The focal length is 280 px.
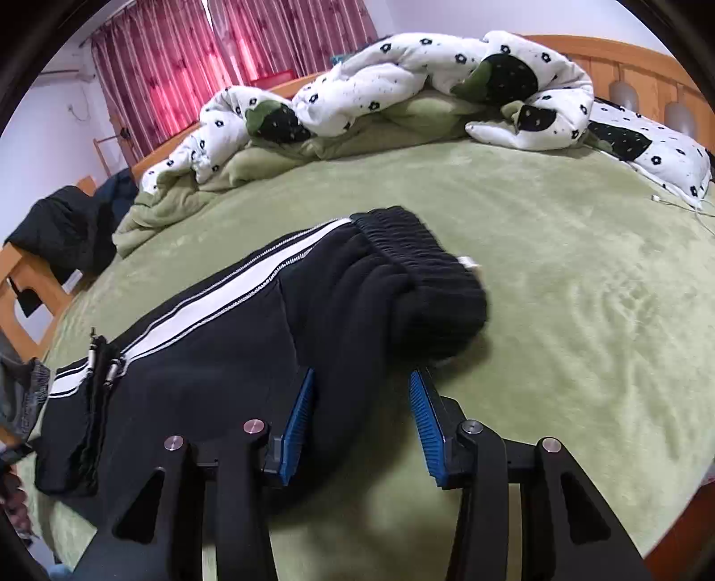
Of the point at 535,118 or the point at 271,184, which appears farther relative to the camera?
the point at 271,184

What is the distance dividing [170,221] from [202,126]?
29.3 centimetres

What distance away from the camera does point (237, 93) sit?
536 millimetres

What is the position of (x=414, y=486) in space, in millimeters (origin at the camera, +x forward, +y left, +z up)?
(123, -28, -97)

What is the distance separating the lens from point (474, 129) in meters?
0.48

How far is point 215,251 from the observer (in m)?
0.40

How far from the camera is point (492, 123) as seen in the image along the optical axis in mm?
464

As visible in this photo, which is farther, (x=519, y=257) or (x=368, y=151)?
(x=368, y=151)

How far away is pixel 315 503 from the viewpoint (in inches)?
4.95

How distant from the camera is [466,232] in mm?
266

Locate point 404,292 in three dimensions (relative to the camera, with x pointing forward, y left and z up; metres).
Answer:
(0.139, -0.021, 0.006)

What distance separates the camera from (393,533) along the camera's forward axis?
10.7 cm

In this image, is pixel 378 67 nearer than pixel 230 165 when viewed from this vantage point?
Yes

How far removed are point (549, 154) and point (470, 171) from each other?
0.22m

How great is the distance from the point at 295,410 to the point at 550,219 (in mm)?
315

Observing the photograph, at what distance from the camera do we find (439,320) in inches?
5.35

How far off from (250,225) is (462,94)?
0.53 metres
